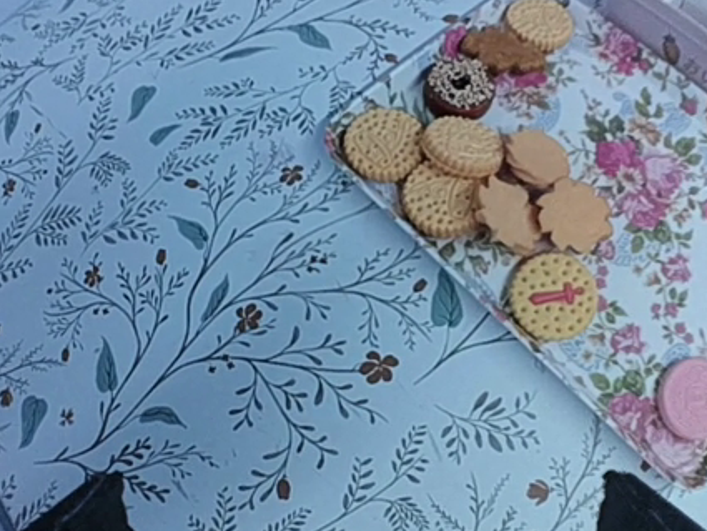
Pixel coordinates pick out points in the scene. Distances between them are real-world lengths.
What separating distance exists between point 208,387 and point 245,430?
0.102 ft

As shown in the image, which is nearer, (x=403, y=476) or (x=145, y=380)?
(x=403, y=476)

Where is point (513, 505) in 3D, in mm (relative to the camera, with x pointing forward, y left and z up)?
(258, -78, -120)

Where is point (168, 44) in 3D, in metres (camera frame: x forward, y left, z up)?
(0.388, 0.140, 0.164)

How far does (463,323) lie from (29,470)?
0.871 ft

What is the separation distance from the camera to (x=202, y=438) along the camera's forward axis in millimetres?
285

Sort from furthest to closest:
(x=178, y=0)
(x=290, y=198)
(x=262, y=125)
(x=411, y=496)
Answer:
1. (x=178, y=0)
2. (x=262, y=125)
3. (x=290, y=198)
4. (x=411, y=496)

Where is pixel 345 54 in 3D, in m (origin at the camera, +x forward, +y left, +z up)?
(0.367, 0.006, 0.143)

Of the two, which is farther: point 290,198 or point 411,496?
point 290,198

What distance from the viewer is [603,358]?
276 mm

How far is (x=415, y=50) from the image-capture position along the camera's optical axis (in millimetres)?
359

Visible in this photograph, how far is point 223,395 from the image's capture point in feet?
0.96

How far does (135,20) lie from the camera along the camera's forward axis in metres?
0.40

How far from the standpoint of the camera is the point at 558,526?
0.825 ft

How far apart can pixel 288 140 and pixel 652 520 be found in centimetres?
30.8

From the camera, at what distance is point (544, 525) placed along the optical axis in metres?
0.25

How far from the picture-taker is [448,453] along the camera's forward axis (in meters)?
0.27

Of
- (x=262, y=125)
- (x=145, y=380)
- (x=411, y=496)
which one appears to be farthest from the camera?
(x=262, y=125)

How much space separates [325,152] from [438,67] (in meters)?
0.09

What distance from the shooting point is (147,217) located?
0.34m

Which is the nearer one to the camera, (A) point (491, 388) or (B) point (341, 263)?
(A) point (491, 388)

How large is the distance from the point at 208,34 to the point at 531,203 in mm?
263

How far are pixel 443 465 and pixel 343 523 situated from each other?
58mm
